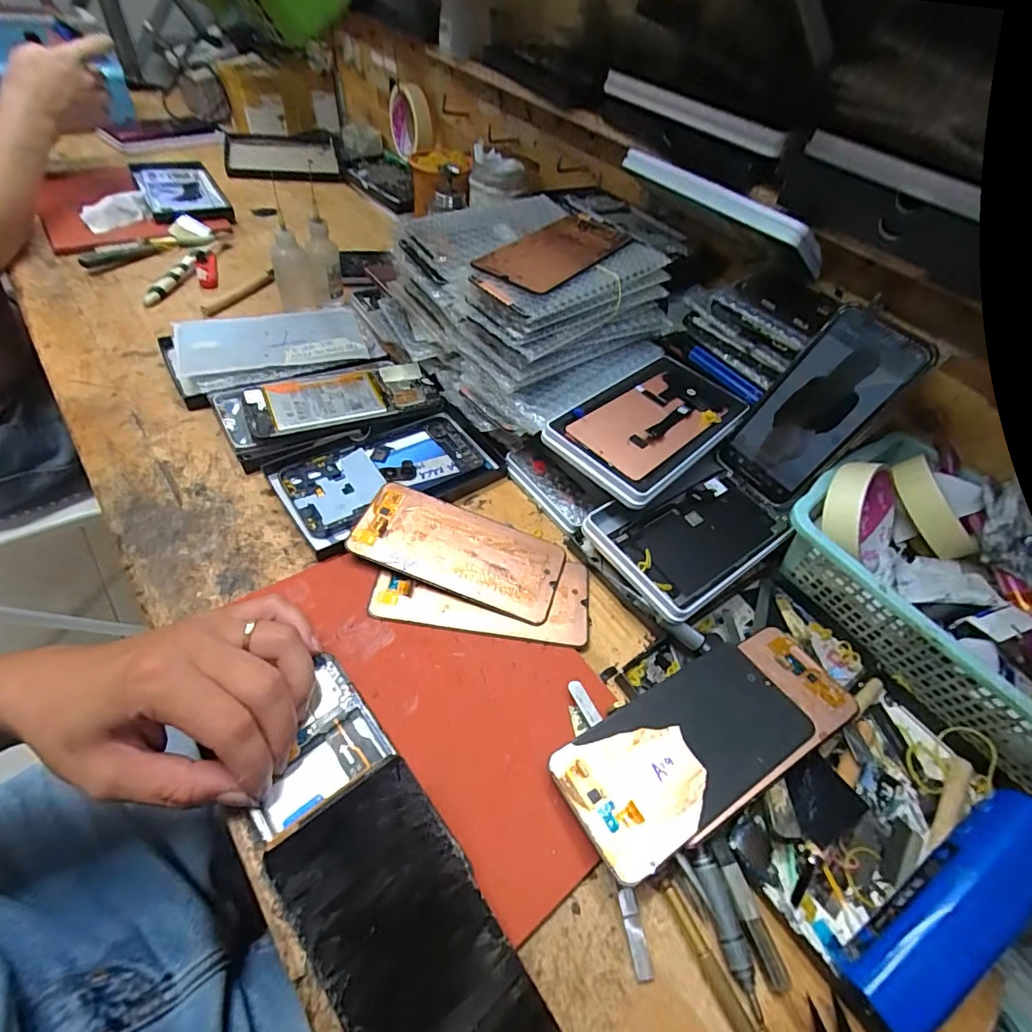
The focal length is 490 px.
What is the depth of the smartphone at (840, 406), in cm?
38.6
